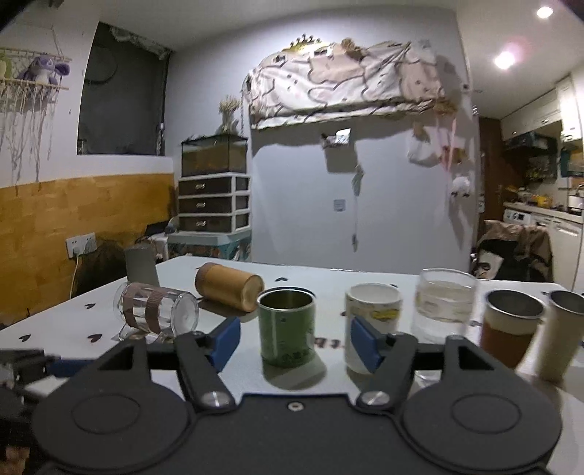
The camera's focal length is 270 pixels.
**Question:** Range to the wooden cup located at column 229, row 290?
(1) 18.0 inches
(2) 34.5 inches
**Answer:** 1

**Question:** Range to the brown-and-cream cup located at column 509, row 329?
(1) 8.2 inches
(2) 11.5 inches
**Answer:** 1

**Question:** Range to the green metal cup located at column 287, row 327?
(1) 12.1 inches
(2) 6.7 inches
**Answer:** 1

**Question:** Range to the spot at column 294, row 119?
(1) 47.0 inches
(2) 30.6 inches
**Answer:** 1

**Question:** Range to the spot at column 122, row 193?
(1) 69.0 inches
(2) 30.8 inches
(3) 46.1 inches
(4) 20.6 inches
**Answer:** 3

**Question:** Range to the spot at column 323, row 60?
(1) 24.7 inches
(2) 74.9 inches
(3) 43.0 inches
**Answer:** 3

